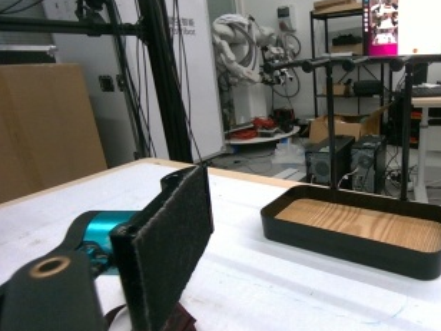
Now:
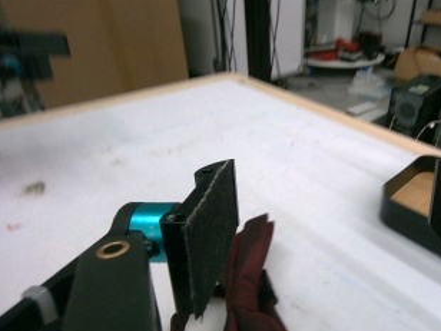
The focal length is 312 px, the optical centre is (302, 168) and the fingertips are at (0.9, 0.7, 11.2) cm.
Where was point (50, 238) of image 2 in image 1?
out of view
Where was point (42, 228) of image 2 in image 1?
out of view
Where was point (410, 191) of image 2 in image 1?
[290, 213]
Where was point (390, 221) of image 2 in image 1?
[273, 235]
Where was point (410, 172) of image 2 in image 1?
[285, 200]
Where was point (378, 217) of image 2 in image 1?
[264, 235]
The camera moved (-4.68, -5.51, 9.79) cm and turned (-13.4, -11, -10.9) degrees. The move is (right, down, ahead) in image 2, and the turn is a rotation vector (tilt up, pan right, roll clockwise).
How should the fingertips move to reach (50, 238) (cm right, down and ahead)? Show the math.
In image 1: out of view, so can't triangulate
Depth ≈ 24.7 cm
Right of the camera ≈ -20.1 cm
Down from the camera ≈ 5.6 cm
From the fingertips = (right, down, depth) - fingertips = (-20.1, 5.6, 24.7) - (0.9, 0.7, 11.2) = (-21.0, 4.9, 13.5) cm
If I closed now, would that point be between the fingertips? no
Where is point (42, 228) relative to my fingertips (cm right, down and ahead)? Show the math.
In image 1: out of view, so can't triangulate
Depth ≈ 25.5 cm
Right of the camera ≈ -21.5 cm
Down from the camera ≈ 5.0 cm
From the fingertips = (right, down, depth) - fingertips = (-21.5, 5.0, 25.5) - (0.9, 0.7, 11.2) = (-22.4, 4.3, 14.3) cm
If I closed now, would that point be between the fingertips? no
